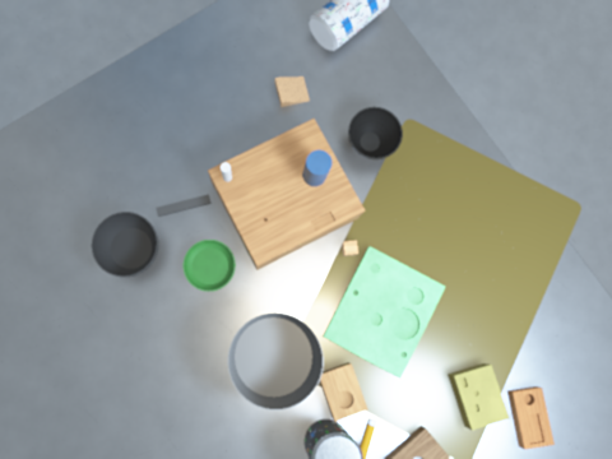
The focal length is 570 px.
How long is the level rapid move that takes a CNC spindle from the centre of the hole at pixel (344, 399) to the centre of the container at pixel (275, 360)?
4.7 in.
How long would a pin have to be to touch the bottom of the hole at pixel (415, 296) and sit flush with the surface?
0.2 in.
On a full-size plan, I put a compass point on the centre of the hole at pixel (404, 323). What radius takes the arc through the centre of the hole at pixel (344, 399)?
5.7 in.
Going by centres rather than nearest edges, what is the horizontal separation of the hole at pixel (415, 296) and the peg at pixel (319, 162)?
9.2 in.
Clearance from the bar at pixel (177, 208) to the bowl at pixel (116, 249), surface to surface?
1.0 in.
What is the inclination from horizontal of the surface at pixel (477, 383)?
0°.
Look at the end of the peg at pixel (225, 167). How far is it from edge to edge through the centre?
0.5 in.
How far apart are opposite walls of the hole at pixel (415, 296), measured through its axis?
1.0 in.
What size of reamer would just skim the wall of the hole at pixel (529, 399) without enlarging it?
0.6 in.
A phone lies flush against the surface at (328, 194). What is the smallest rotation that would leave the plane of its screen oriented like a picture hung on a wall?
90°.
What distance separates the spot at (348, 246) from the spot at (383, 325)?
5.1 in.
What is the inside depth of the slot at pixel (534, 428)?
0.2 in.
